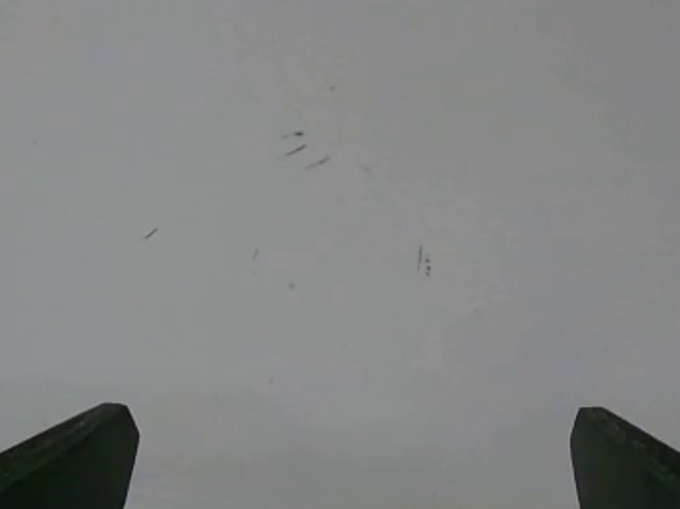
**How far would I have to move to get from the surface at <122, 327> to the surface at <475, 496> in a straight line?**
14.7 centimetres

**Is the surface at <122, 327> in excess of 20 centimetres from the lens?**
yes

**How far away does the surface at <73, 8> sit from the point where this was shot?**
43.6 centimetres

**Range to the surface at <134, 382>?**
28.3 centimetres

